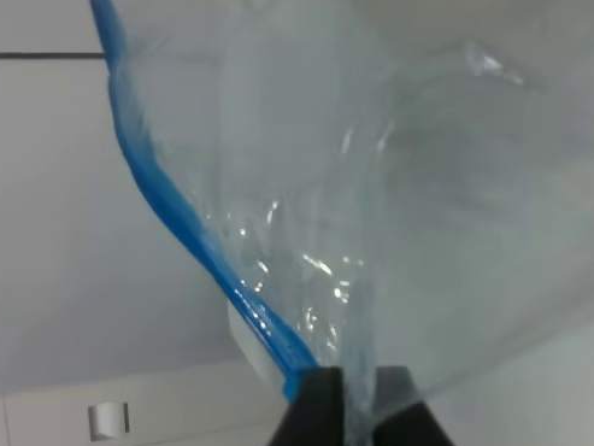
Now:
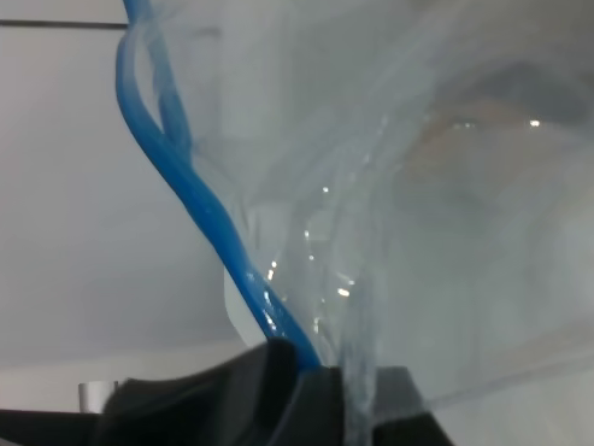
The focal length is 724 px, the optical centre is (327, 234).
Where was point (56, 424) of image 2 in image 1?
on the gripper
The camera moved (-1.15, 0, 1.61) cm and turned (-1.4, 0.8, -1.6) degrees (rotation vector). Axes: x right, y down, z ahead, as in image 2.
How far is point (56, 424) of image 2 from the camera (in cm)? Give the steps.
In image 1: it moves with the camera, so can't triangulate
Depth ≈ 10.1 cm
